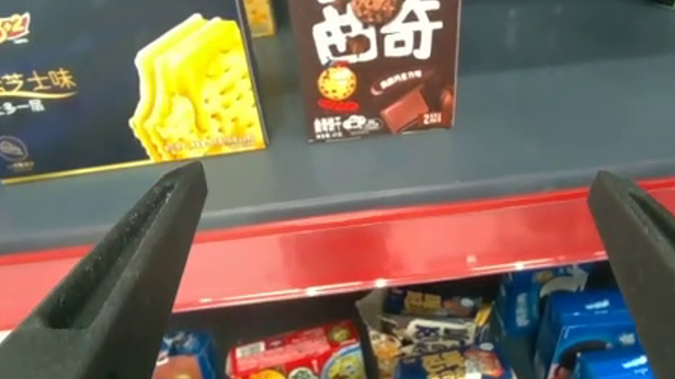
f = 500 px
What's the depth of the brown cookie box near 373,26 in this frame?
26.1cm
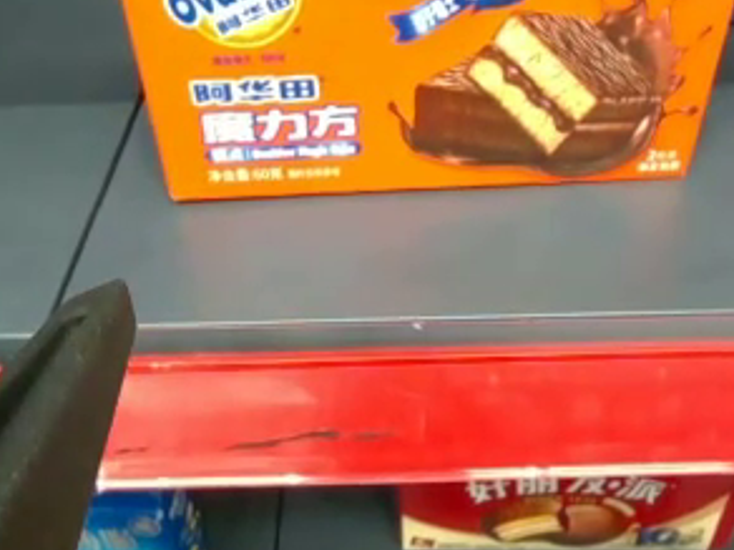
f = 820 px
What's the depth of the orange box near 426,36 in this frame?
24.8cm
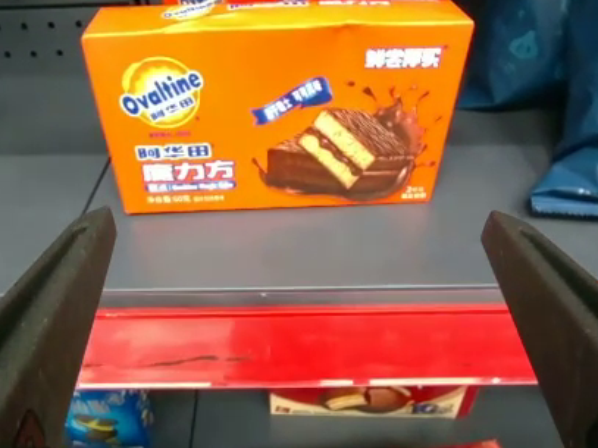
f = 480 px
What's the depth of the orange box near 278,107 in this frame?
24.0cm
